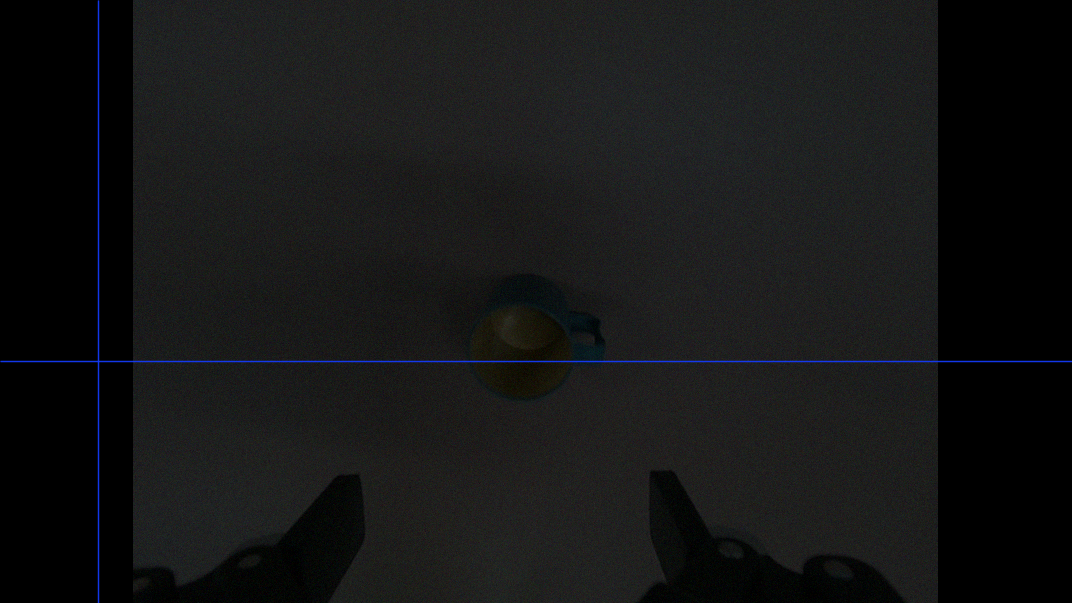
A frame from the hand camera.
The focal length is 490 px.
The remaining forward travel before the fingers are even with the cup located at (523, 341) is 30 cm.
